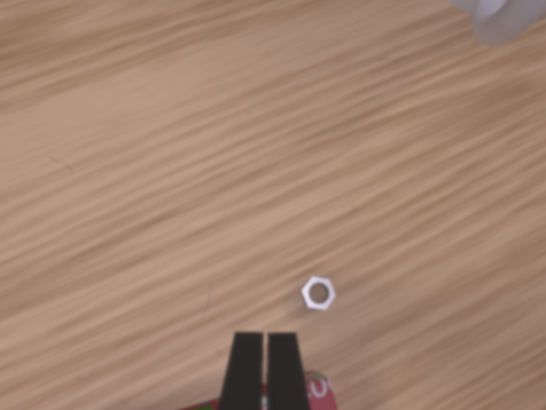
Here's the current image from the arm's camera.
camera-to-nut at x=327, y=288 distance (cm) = 16
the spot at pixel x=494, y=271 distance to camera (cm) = 17
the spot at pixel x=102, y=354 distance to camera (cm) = 15
